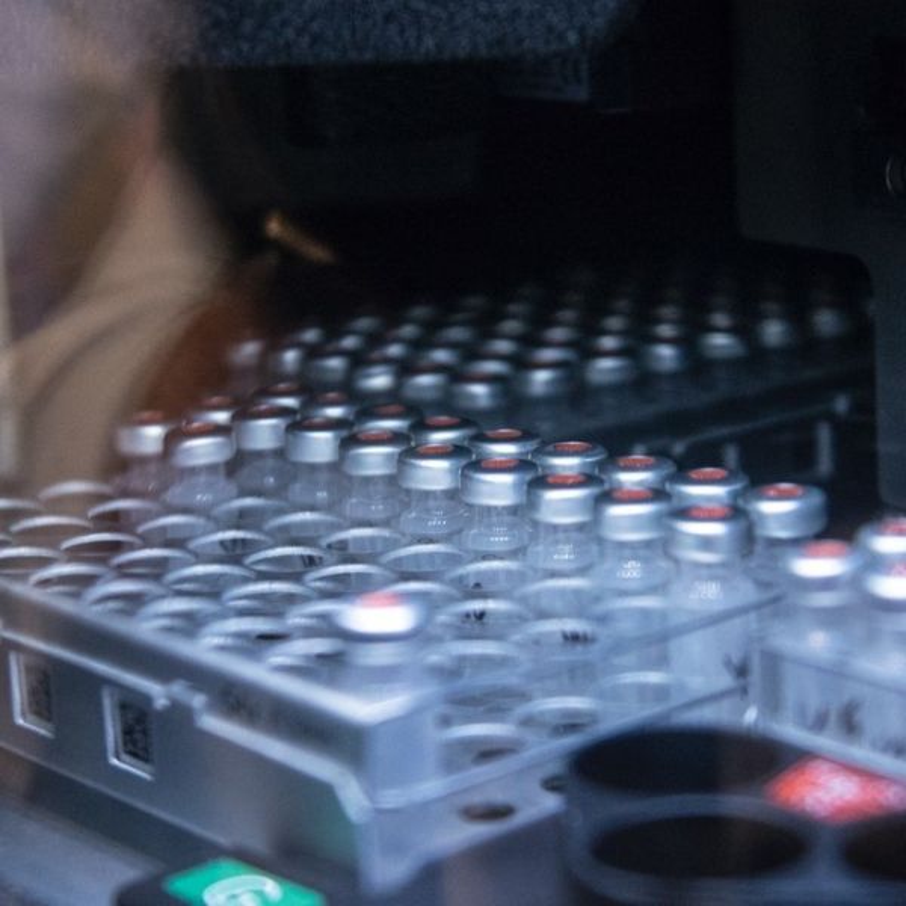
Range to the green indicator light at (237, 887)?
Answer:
I'd say 39.5 cm.
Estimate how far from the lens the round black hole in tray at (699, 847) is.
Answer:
About 38.4 cm.
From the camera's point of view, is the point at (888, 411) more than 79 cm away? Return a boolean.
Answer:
False
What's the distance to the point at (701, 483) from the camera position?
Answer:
47.4 cm, roughly.
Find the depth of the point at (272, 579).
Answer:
Somewhere near 46.6 cm.
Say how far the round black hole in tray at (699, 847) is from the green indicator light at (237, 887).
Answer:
I get 6.0 cm.
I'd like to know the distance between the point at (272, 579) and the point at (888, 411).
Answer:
That's roughly 13.2 cm.
